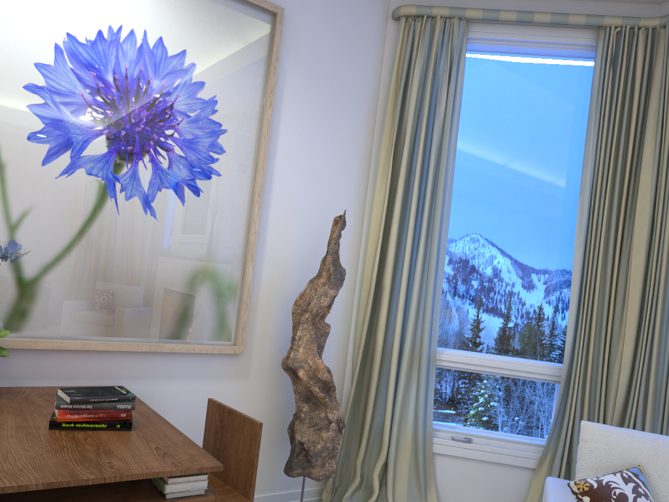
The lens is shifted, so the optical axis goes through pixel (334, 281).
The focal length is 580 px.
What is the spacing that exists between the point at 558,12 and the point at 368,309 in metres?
1.63

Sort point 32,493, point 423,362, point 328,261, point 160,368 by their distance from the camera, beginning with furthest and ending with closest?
point 423,362 → point 328,261 → point 160,368 → point 32,493

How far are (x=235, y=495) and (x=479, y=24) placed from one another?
2.30 m

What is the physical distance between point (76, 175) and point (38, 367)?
681 millimetres

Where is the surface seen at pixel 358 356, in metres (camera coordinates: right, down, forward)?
(0.11, 0.35, 2.70)

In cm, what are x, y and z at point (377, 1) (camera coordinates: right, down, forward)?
(20, -133, 274)

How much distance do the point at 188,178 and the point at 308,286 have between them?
2.13 ft

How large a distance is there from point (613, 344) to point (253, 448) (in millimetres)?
1687

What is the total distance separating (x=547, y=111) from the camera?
2751 mm

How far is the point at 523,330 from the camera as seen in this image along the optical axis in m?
2.75

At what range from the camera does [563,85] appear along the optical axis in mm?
2741

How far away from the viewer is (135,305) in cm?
218

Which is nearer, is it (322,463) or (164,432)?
(164,432)

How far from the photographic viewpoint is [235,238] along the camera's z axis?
7.87 ft

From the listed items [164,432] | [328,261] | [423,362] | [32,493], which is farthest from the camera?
[423,362]

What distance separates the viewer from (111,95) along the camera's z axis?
2077 millimetres

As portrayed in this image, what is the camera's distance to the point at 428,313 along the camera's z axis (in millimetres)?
2660

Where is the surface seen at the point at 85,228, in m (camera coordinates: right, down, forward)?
(-0.89, -0.19, 2.06)

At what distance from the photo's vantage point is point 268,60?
2425mm

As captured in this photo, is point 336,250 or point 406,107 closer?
point 336,250

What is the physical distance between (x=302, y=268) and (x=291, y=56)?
921 millimetres

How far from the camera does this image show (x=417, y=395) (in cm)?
269

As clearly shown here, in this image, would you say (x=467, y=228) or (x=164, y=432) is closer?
(x=164, y=432)
